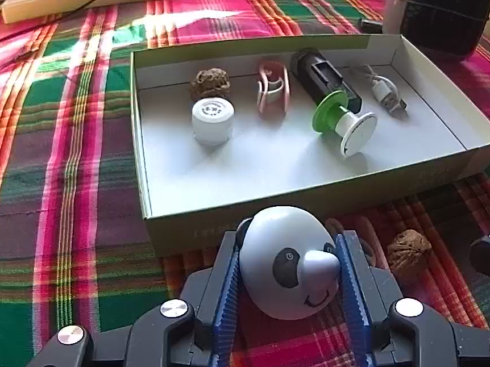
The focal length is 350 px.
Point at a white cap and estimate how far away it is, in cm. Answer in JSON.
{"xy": [214, 113], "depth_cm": 21.6}
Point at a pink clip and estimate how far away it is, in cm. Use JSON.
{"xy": [274, 77], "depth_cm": 26.6}
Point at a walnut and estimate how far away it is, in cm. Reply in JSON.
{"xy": [407, 254], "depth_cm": 15.7}
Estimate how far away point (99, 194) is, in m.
0.184
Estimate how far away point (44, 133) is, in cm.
20.8
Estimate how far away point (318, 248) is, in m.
0.114
